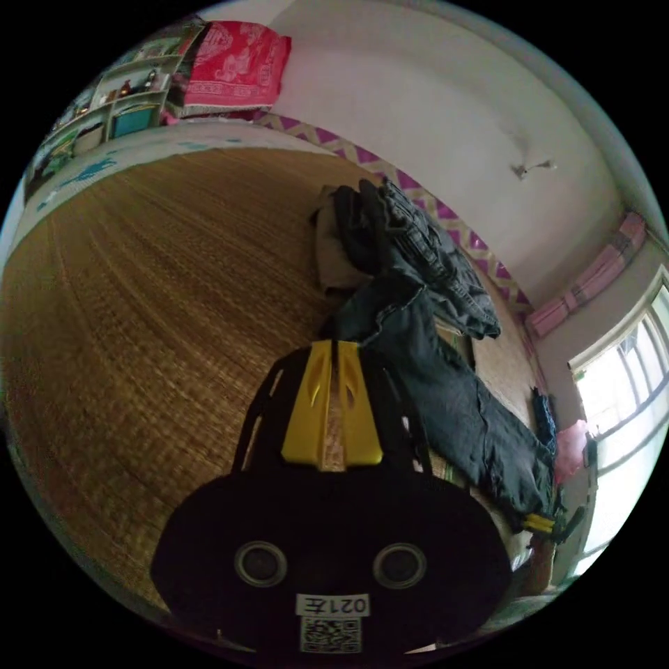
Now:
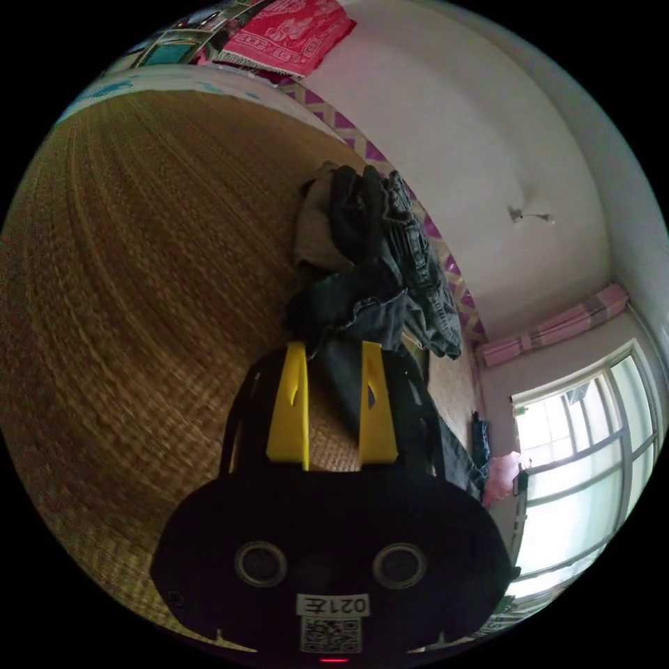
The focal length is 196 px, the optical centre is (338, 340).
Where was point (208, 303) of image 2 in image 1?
[263, 340]
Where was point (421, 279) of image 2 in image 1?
[438, 272]
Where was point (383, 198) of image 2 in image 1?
[382, 209]
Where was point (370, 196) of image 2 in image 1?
[371, 210]
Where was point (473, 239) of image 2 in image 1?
[489, 209]
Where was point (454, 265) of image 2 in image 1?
[478, 240]
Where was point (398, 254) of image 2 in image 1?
[410, 256]
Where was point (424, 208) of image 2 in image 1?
[431, 193]
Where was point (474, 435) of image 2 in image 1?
[536, 412]
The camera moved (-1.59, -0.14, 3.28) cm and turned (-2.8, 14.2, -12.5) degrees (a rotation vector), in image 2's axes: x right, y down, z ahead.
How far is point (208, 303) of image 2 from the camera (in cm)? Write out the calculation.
Same point in image 1: (263, 340)
Lens distortion: too large to triangulate
Depth ≈ 13.0 cm
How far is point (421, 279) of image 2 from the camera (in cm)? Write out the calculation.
Same point in image 1: (438, 272)
Lens distortion: too large to triangulate
Depth ≈ 24.8 cm
